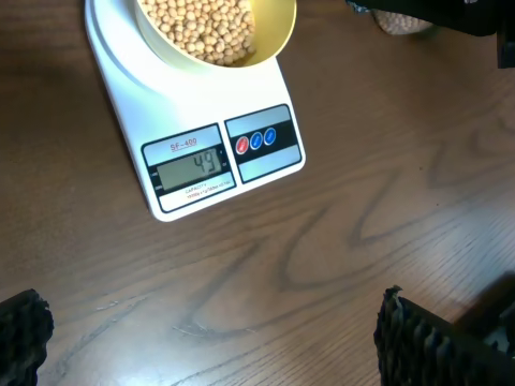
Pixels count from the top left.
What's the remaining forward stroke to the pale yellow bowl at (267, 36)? Counting only the direction the gripper points, the pale yellow bowl at (267, 36) is ahead of the jaw tips by 218 mm.
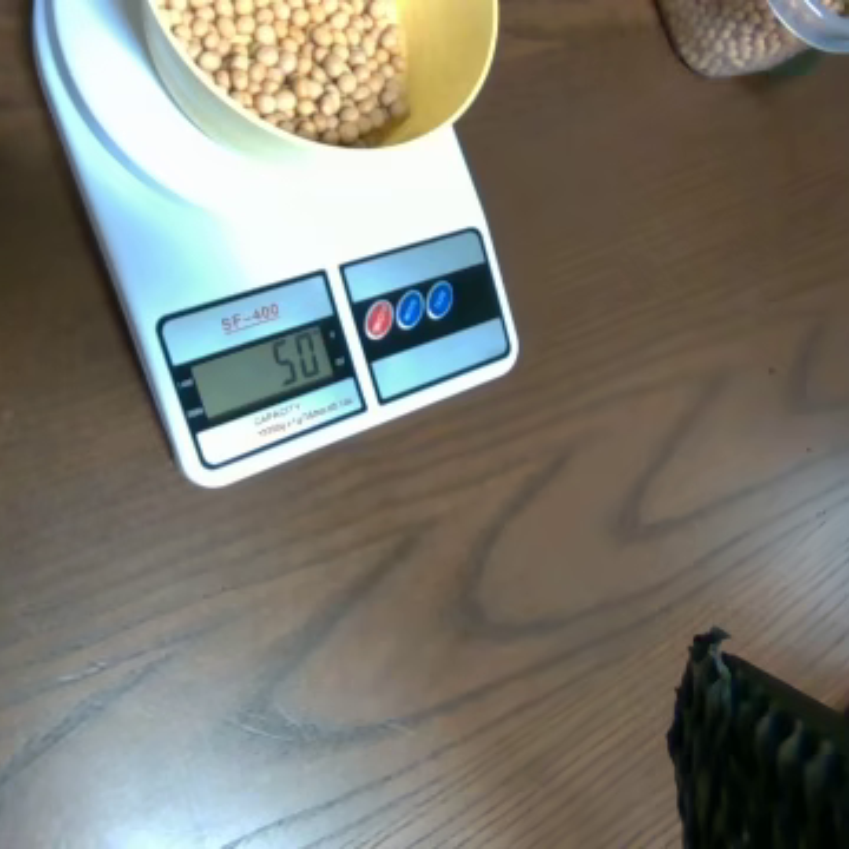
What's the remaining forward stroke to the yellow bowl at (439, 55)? Counting only the direction the gripper points, the yellow bowl at (439, 55) is ahead of the jaw tips by 224 mm.
